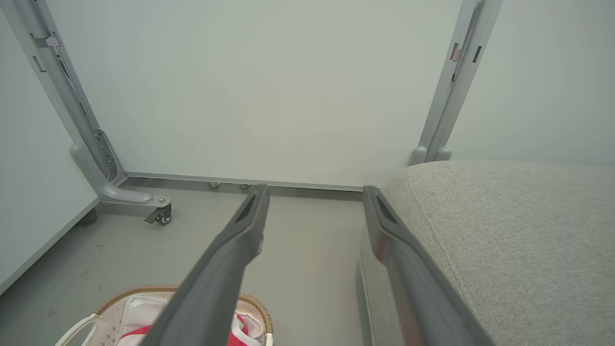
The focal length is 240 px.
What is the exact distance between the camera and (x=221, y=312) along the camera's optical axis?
0.063 m

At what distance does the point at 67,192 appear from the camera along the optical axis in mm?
581

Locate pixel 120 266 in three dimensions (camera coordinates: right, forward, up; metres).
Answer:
(-0.483, 0.593, -0.245)

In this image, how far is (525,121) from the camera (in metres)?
0.605

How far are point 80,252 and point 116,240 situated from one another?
3.57 inches

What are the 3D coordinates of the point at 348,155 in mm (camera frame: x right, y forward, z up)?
(123, 702, 49)

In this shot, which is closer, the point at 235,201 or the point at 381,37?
the point at 381,37

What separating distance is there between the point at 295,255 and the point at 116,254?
485 millimetres

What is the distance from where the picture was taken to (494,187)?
0.324m

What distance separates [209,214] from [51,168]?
1.317 ft

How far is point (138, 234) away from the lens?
0.680m

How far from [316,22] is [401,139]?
1.225 ft

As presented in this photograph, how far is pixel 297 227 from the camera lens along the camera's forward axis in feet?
2.350

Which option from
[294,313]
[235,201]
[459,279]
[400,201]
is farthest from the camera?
[235,201]

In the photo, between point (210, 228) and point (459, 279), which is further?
point (210, 228)

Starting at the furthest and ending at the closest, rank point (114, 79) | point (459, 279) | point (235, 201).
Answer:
point (235, 201)
point (114, 79)
point (459, 279)

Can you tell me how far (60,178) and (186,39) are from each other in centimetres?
46.9

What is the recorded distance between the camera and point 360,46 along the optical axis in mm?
541

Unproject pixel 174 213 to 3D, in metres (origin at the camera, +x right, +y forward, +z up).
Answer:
(-0.430, 0.754, -0.134)

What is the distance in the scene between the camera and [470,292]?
8.88 inches

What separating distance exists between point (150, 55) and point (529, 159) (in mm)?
1075

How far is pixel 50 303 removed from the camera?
0.505 m

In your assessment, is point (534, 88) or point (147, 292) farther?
point (534, 88)
